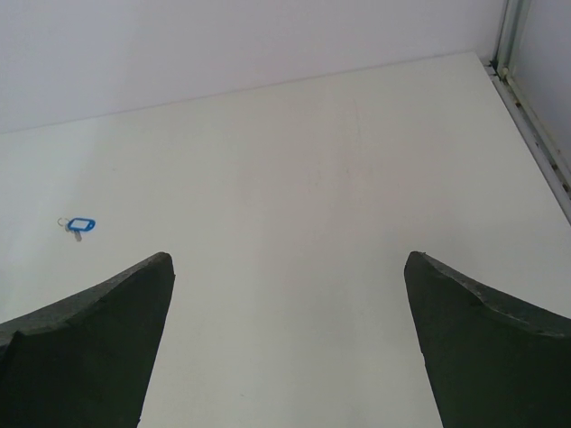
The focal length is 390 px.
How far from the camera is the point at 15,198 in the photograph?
0.693 m

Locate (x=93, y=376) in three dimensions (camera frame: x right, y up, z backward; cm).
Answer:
(-4.4, -3.7, -8.9)

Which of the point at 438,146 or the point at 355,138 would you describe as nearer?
the point at 438,146

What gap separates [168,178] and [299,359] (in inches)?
14.62

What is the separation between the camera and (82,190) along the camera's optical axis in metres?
0.665

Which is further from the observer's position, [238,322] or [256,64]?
[256,64]

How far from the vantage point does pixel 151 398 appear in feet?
1.354

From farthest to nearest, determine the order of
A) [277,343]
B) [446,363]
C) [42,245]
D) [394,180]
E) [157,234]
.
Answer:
[42,245], [157,234], [394,180], [277,343], [446,363]

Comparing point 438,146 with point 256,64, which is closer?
point 438,146

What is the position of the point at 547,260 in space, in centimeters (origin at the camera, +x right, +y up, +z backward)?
(28.2, -5.0, -40.8)

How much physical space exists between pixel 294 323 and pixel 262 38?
0.497 m

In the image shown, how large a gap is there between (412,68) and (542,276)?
0.427 meters

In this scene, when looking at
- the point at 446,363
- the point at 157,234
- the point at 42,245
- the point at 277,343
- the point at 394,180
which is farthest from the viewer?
the point at 42,245

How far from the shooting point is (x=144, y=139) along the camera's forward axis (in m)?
0.719

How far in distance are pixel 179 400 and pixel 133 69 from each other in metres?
0.594

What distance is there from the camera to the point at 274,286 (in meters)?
0.465

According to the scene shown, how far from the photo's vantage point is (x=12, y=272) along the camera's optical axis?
57.9 centimetres

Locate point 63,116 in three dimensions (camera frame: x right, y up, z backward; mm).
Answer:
(-465, 204, -817)

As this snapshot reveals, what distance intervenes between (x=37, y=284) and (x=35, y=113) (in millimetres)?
438

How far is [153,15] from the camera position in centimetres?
65.0

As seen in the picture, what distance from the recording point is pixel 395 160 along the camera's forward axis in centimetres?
54.8

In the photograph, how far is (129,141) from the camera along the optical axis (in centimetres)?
72.5
